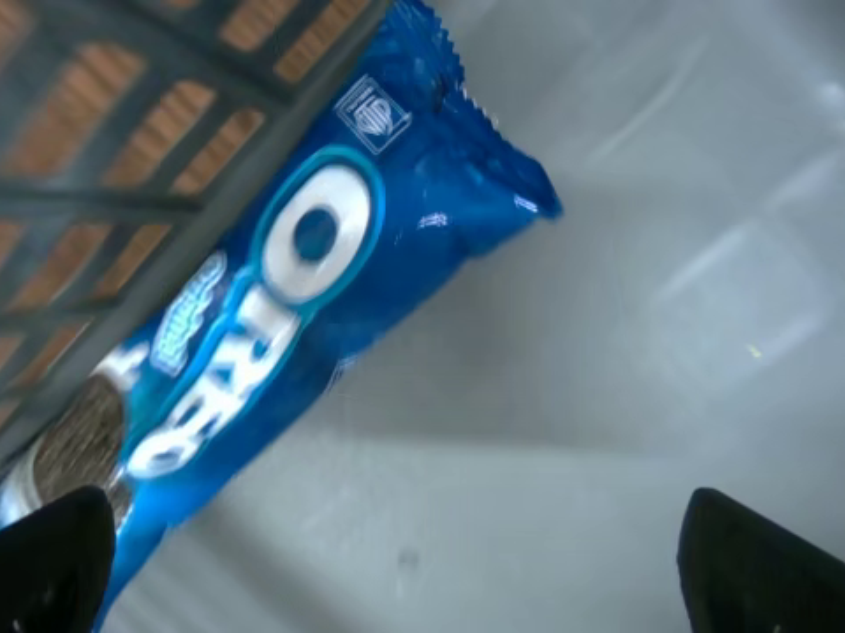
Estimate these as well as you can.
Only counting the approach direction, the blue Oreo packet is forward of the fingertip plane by 5.3 cm.
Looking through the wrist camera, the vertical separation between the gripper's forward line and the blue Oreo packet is 4.2 cm up.
